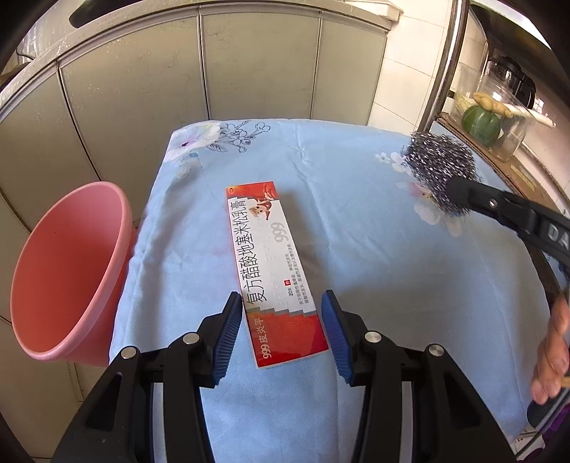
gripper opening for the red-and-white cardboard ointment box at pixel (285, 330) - 4 centimetres.
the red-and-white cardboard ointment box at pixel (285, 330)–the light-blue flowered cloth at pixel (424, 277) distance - 13 centimetres.
